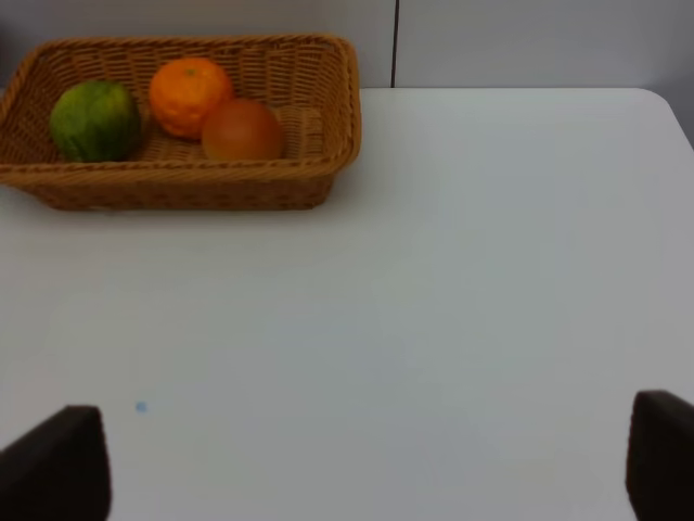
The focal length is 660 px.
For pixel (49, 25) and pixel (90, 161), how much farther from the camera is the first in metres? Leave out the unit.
0.088

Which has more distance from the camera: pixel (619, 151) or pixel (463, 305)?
pixel (619, 151)

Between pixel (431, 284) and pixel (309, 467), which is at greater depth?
pixel (431, 284)

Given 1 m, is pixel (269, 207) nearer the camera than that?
Yes.

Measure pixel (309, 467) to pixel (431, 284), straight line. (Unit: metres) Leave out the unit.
0.163

